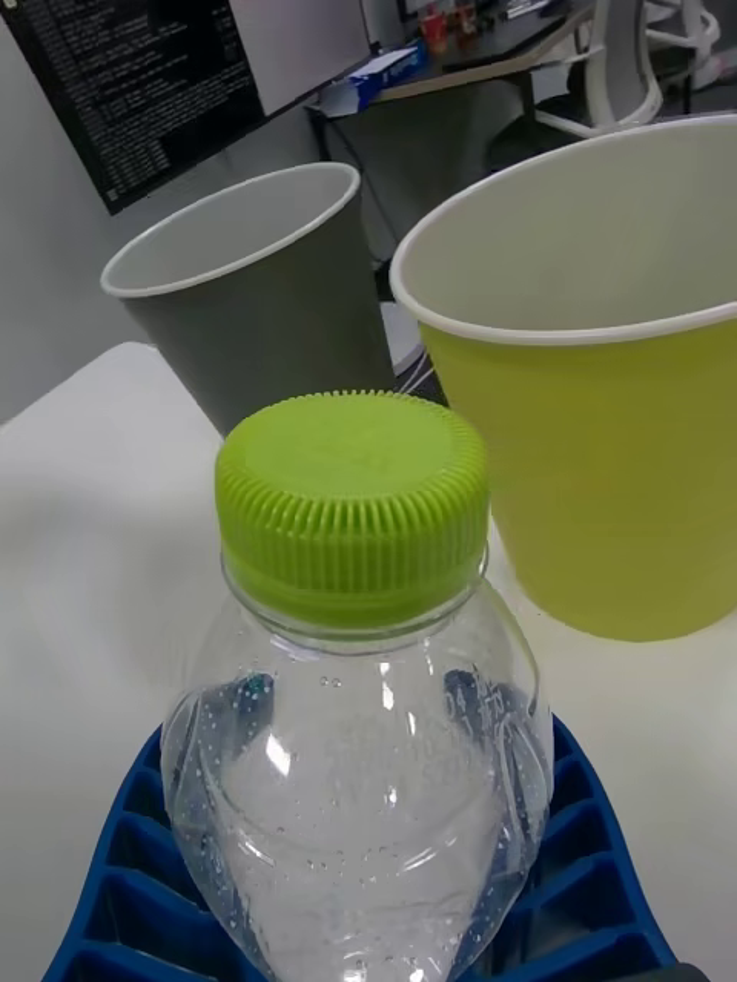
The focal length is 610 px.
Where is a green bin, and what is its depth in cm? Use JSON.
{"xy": [616, 461], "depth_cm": 25.3}
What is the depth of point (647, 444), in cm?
24.2
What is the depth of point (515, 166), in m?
0.35
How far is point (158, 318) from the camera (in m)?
0.42
